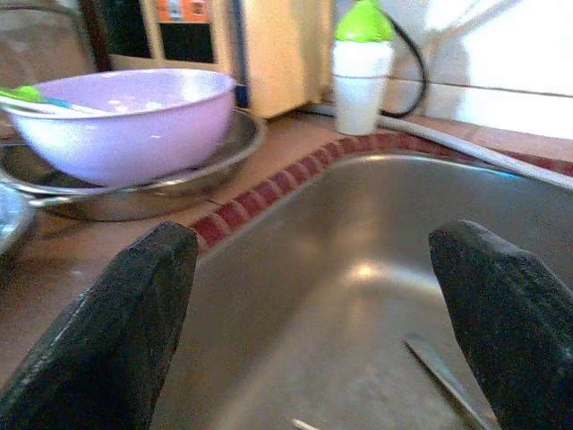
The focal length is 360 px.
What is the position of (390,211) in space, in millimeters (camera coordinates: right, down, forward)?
(99, 0, 339)

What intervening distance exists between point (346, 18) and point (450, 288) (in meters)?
0.28

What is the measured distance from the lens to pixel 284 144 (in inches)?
12.42

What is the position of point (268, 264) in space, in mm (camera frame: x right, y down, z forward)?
(-13, 39, 264)

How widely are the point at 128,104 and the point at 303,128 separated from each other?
15.7 cm

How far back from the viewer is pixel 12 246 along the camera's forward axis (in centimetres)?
15.1

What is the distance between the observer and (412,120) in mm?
370

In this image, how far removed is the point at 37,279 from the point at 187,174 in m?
0.09

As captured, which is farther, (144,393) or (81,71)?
(81,71)

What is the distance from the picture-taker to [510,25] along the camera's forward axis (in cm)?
31.6

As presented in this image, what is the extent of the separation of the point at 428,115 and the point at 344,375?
0.27m

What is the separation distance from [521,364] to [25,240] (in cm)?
19.0

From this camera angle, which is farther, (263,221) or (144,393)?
(263,221)

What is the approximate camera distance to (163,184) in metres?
0.20

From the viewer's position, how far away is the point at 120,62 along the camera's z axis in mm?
388

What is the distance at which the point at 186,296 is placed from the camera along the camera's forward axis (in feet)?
0.29

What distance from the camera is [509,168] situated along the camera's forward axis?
0.28 metres

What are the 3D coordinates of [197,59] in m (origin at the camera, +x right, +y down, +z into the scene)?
(-0.080, -0.137, 0.323)

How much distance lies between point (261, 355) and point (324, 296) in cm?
8.8

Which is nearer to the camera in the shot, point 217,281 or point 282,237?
point 217,281

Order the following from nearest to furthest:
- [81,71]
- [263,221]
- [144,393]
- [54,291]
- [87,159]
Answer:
[144,393]
[54,291]
[87,159]
[263,221]
[81,71]

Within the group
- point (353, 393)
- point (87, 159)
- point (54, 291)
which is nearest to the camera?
point (54, 291)

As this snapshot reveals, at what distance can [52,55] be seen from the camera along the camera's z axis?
322 mm
